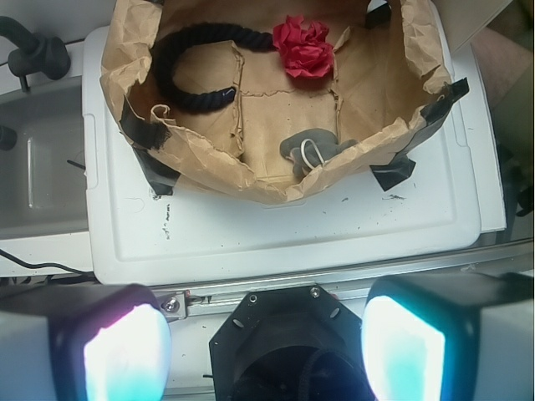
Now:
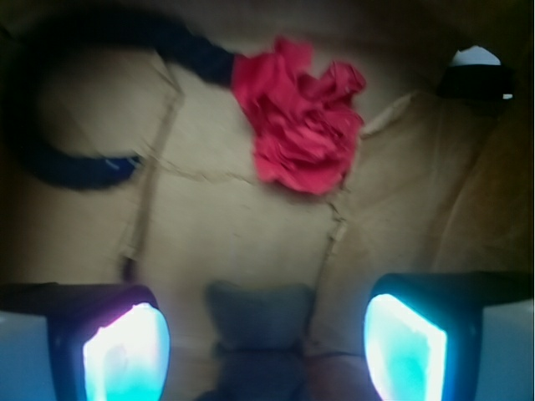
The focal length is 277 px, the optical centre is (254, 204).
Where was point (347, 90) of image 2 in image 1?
[321, 32]
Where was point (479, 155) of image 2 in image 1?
[390, 43]
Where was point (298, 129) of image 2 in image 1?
[305, 47]
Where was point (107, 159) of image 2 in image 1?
[221, 90]
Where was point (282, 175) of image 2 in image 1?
[303, 71]
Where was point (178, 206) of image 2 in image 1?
[255, 111]
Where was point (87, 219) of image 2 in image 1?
[210, 127]
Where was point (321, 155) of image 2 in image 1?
[318, 54]
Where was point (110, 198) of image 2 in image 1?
[220, 114]
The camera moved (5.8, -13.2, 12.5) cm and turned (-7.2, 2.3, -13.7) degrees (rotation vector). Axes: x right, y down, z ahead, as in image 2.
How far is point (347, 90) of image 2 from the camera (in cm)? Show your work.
In image 1: (321, 32)
Lens distortion: too large to triangulate
Estimated depth: about 12.0 cm
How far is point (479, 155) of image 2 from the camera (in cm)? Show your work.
In image 1: (390, 43)
Lens distortion: too large to triangulate
Estimated depth: about 11.8 cm
